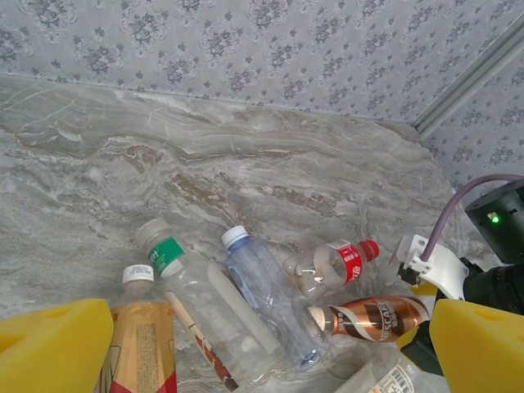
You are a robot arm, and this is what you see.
Lateral avoidance of the white-capped tea bottle at (143, 336): which direction should the gripper move? -> Right
Is the white-capped tea bottle at (143, 336) on the right-hand or left-hand side of the blue-tinted bottle at (262, 286) in this picture? -> Left
If the gripper travels 0.2m the way it's pointing, do its fingertips stop short of the point level with the white-capped tea bottle at (143, 336)? Answer yes or no. -> No
